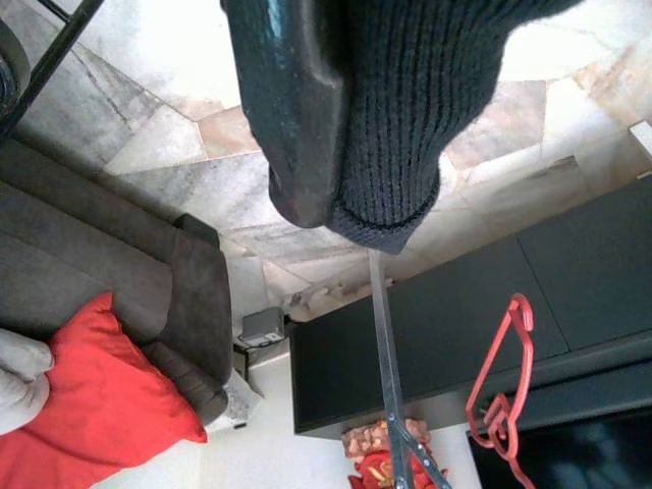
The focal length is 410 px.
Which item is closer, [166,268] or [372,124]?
[372,124]

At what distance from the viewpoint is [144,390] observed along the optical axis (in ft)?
2.488

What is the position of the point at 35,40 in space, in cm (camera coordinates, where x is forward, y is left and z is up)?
(73.8, 52.9, 38.2)

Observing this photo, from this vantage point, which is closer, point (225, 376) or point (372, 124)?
point (372, 124)

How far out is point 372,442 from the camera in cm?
111.2

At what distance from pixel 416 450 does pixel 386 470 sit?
2.145 ft

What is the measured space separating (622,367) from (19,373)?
1183mm

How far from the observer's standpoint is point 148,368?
2.578ft

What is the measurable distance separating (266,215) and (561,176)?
2.810ft

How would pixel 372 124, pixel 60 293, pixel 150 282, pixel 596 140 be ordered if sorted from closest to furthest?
1. pixel 372 124
2. pixel 60 293
3. pixel 150 282
4. pixel 596 140

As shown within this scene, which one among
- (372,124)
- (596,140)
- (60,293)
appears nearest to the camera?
(372,124)

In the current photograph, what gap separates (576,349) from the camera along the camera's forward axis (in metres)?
0.824

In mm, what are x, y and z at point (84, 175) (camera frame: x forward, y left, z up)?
(984, 588, 182)

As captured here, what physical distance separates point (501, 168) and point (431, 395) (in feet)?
2.080

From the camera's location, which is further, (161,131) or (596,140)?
(596,140)

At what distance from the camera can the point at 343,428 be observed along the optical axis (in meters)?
1.141

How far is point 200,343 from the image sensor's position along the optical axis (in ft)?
3.150

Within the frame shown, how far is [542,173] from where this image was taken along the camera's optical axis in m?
1.156

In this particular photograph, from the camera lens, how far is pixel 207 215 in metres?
1.147

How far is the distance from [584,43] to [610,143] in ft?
1.174

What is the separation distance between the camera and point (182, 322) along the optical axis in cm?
94.0

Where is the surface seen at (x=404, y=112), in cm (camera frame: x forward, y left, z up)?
(6.2, -1.2, 2.1)

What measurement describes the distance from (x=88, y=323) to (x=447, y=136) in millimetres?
826
